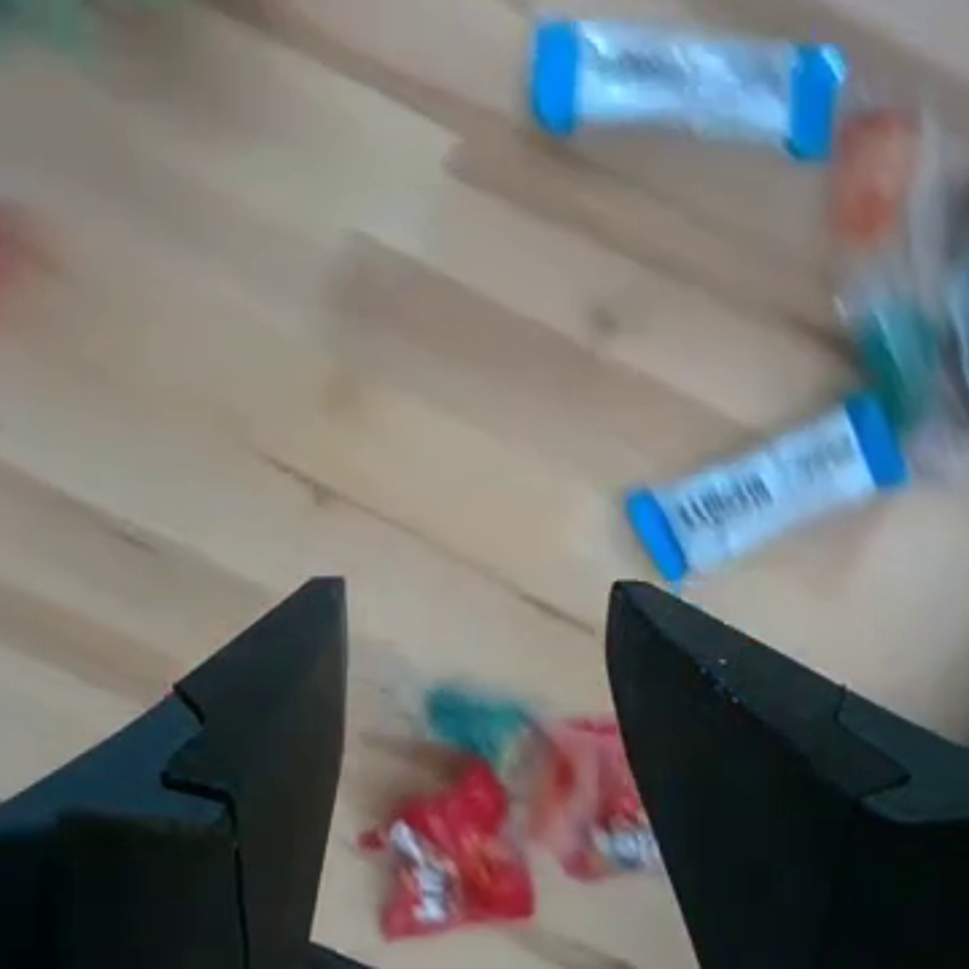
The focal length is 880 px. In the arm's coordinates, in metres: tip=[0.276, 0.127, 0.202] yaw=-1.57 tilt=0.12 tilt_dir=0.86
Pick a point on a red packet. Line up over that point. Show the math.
Red packet: at (461, 876)
Where the gripper would land: (503, 366)
Error right in the picture ≈ -0.010 m
Error up in the picture ≈ -0.200 m
Picture right, in the arm's axes = (cos(yaw), sin(yaw)) = (cos(-1.57), sin(-1.57)) = (0.001, -1.000)
Picture up, in the arm's axes = (-sin(yaw), cos(yaw)) = (1.000, 0.001)
Move = error right · picture right + error up · picture up = -0.010 · (0.001, -1.000) + (-0.200) · (1.000, 0.001) = (-0.200, 0.010) m
New position = tip + move = (0.276, 0.127) + (-0.200, 0.010) = (0.076, 0.137) m
Distance to move = √((-0.200)² + 0.010²) = 0.200 m
Lined up to begin with (within 0.02 m)? 0.200 ≥ 0.02, so no
